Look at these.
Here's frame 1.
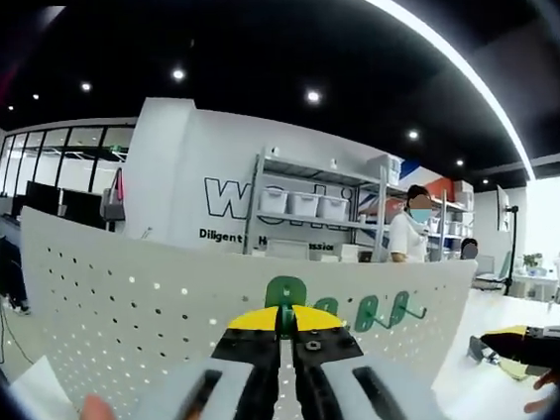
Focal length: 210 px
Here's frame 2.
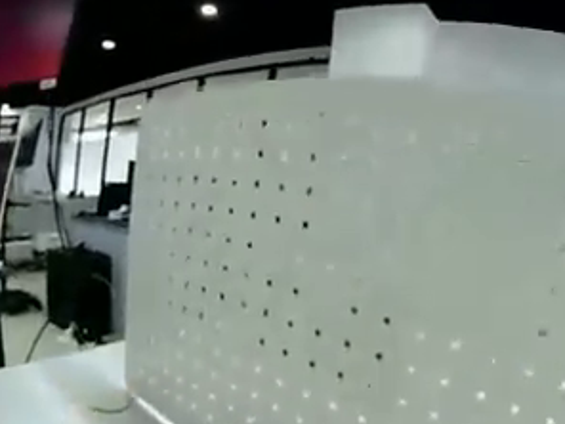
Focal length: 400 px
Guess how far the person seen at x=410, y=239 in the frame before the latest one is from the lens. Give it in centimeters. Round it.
About 134 centimetres
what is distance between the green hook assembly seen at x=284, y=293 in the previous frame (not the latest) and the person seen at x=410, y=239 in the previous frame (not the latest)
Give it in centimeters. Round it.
About 157 centimetres
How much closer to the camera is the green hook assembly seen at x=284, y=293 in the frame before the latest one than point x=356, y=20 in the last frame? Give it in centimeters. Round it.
262 centimetres
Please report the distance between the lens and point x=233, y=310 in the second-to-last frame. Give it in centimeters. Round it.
About 16 centimetres
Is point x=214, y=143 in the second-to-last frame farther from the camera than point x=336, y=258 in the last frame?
Yes
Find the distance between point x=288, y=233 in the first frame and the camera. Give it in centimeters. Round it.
About 266 centimetres
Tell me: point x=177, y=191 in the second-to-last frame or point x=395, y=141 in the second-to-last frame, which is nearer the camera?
Point x=177, y=191 in the second-to-last frame
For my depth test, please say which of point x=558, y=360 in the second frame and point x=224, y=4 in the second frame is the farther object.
Point x=224, y=4 in the second frame
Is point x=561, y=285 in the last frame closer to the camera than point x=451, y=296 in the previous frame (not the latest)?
Yes
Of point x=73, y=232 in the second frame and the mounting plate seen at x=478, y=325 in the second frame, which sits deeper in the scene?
Point x=73, y=232 in the second frame
